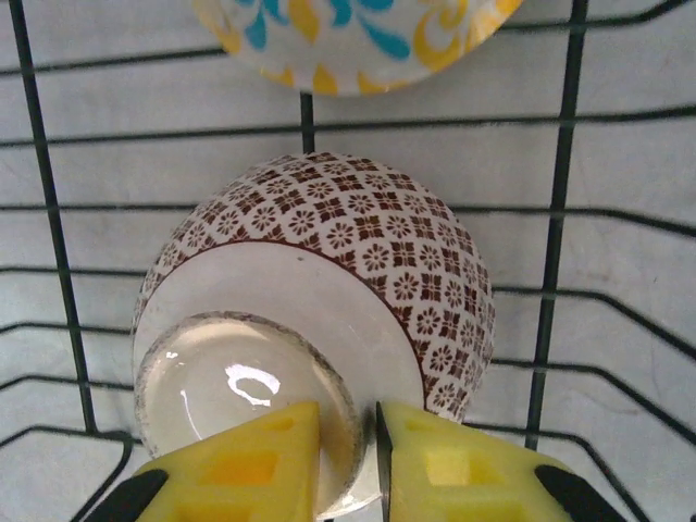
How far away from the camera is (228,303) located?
9.0 cm

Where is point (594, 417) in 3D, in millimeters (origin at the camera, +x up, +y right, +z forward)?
(-60, 97, 164)

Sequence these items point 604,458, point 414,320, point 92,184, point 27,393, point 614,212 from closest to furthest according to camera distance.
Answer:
point 414,320 → point 614,212 → point 604,458 → point 92,184 → point 27,393

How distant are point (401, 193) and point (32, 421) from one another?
24.1cm

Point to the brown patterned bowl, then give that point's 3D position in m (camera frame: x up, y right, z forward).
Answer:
(363, 238), at (0.006, 0.005, 0.099)

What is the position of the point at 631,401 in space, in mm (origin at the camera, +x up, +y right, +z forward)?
(-53, 109, 160)

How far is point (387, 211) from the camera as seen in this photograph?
0.108m

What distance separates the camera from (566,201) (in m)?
0.149

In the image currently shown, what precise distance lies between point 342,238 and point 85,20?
15.8cm

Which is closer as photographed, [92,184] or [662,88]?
[662,88]

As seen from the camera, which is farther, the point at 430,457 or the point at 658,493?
the point at 658,493

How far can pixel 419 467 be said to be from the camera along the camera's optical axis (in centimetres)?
6.4

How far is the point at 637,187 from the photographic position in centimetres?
14.3

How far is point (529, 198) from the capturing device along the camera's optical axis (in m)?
0.151

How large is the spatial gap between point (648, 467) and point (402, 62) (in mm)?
175

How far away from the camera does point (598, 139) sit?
0.467ft

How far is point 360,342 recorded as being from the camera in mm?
89

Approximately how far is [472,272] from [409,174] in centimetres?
5.4
